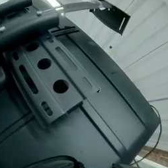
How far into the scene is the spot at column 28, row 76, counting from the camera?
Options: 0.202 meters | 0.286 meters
0.202 meters
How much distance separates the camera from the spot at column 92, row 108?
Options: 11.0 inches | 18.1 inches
11.0 inches
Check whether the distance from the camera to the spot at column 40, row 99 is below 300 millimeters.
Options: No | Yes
Yes
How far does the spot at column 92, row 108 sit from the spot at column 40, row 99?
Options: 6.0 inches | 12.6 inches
6.0 inches
